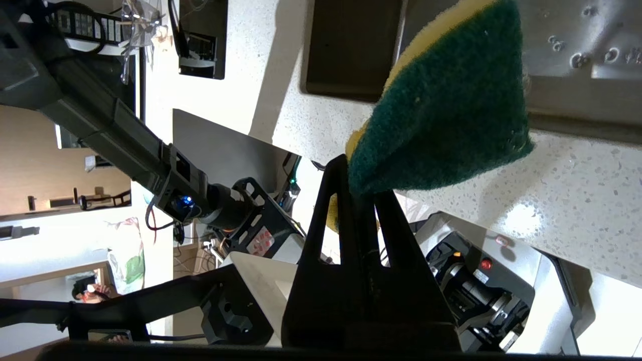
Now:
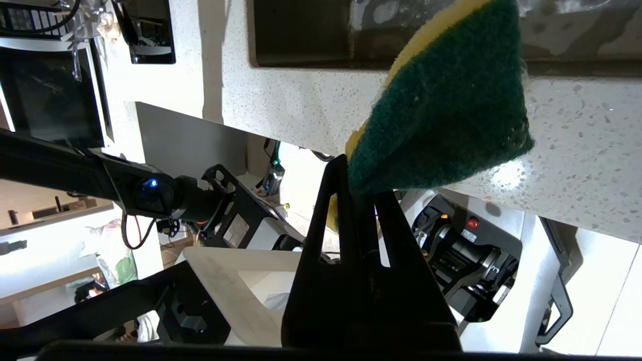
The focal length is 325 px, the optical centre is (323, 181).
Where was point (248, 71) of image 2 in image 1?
[296, 96]
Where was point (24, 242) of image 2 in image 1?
[36, 229]
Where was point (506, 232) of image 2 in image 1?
[519, 278]
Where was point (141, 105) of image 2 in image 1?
[178, 112]
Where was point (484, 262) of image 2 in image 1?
[494, 306]
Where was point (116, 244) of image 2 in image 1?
[129, 242]
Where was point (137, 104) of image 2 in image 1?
[174, 111]
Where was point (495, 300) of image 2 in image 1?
[502, 345]
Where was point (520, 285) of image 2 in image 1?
[529, 334]
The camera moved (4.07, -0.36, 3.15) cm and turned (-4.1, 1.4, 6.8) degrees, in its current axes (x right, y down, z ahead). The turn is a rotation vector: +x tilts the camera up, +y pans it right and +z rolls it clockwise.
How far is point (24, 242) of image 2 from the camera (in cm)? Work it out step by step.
In image 1: (36, 229)
Lens distortion: small
Corrected for the turn = (36, 229) rotated by (4.1, -1.4, -6.8) degrees = (32, 241)
Disparity in x = 32 - 24 = 8 px, too small to triangulate
Depth by eye: about 269.9 cm
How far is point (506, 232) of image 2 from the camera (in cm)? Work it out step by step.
In image 1: (519, 278)
Lens distortion: small
Corrected for the turn = (519, 278) rotated by (4.1, -1.4, -6.8) degrees = (514, 230)
Disparity in x = 514 - 506 = 8 px, too small to triangulate
Depth by eye: about 89.9 cm
